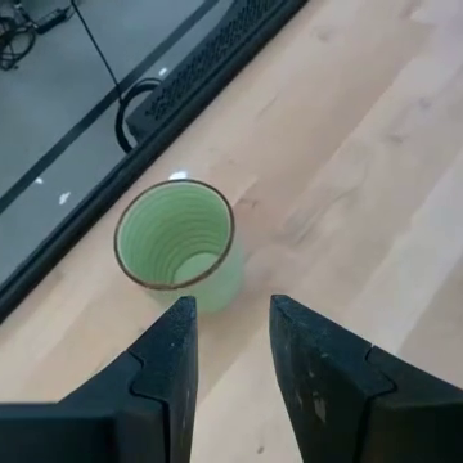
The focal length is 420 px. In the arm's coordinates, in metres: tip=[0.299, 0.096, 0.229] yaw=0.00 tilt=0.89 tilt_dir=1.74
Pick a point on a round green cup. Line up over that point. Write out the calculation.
Round green cup: at (178, 250)
Where the gripper would land: (272, 417)
Error right in the picture ≈ -0.067 m
Error up in the picture ≈ 0.133 m
Picture right, in the arm's axes = (cos(yaw), sin(yaw)) = (cos(0.00), sin(0.00)) = (1.000, 0.000)
Picture up, in the arm's axes = (-sin(yaw), cos(yaw)) = (0.000, 1.000)
Move = error right × picture right + error up × picture up = -0.067 × (1.000, 0.000) + 0.133 × (0.000, 1.000) = (-0.067, 0.133) m
Goal = tip + move = (0.299, 0.096) + (-0.067, 0.133) = (0.232, 0.229) m
Distance to move = √((-0.067)² + 0.133²) = 0.149 m
Lined up to begin with (within 0.02 m)? 0.149 ≥ 0.02, so no
